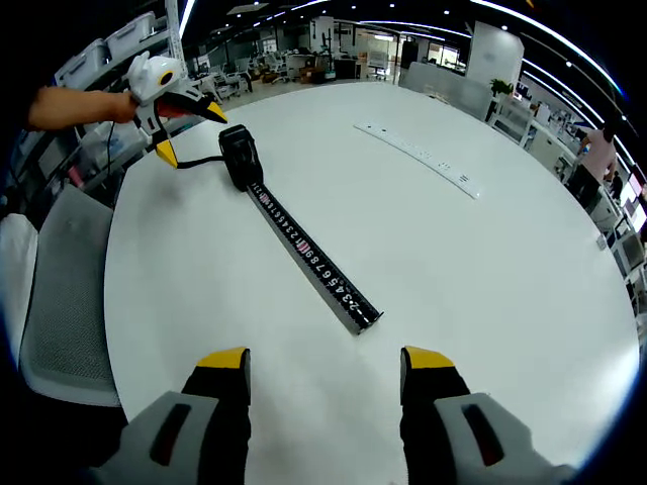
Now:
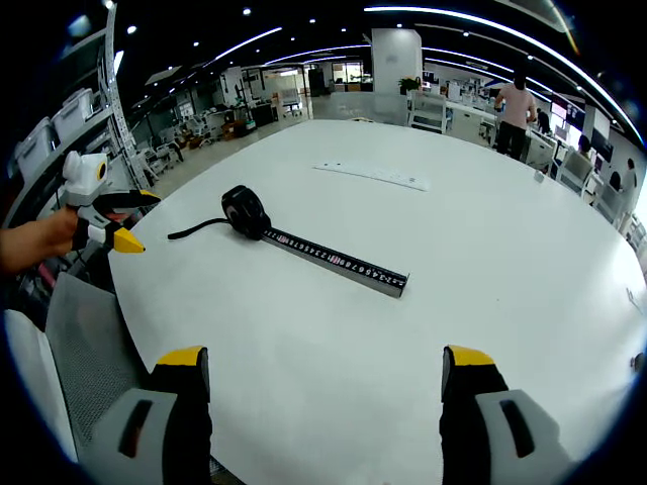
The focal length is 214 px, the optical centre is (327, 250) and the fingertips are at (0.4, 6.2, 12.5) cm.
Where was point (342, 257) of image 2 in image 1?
[312, 246]
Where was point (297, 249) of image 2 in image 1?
[272, 216]
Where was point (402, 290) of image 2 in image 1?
[364, 330]
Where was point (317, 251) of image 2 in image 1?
[290, 227]
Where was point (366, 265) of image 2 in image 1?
[335, 271]
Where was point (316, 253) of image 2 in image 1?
[288, 229]
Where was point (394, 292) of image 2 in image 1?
[353, 327]
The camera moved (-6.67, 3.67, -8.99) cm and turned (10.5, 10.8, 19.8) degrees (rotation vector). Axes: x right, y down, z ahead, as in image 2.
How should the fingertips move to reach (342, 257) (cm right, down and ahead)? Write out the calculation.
Match in image 1: (312, 246)
Lens distortion: small
Without the rotation = (312, 246) rotated by (-10.5, -10.8, -19.8) degrees = (277, 298)
Shift in x = 277 - 342 = -65 px
Pixels from centre = 277 - 327 = -50 px
Depth = (focal length * move right - pixels from centre * move ahead) / shift = (214 * (-6.67) - (-50) * (-8.99)) / (-65) = (-1427.38 - 449.5) / (-65) = -1876.88 / (-65) = 28.9 cm
Right of the camera = (x - centre x) * depth / focal length = (342 - 327) * 28.9 / 214 = 2.0 cm
Down from the camera = (y - centre y) * depth / focal length = (257 - 250) * 28.9 / 214 = 0.9 cm
From the fingertips = (right, down, depth) - fingertips = (2.0, 0.9, 28.9) - (0.4, 6.2, 12.5) = (1.6, -5.3, 16.4) cm
Would closing now pinch that exact spot? no
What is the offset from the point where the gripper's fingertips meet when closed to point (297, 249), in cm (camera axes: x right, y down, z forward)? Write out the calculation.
Match in image 1: (272, 216)
Lens distortion: small
Without the rotation = (272, 216) rotated by (-10.5, -10.8, -19.8) degrees = (225, 283)
Shift in x = 225 - 297 = -72 px
Pixels from centre = 225 - 327 = -102 px
Depth = (focal length * move right - pixels from centre * move ahead) / shift = (214 * (-6.67) - (-102) * (-8.99)) / (-72) = (-1427.38 - 916.98) / (-72) = -2344.36 / (-72) = 32.6 cm
Right of the camera = (x - centre x) * depth / focal length = (297 - 327) * 32.6 / 214 = -4.6 cm
Down from the camera = (y - centre y) * depth / focal length = (249 - 250) * 32.6 / 214 = -0.2 cm
From the fingertips = (right, down, depth) - fingertips = (-4.6, -0.2, 32.6) - (0.4, 6.2, 12.5) = (-5.0, -6.4, 20.1) cm
Would closing now pinch that exact spot? no
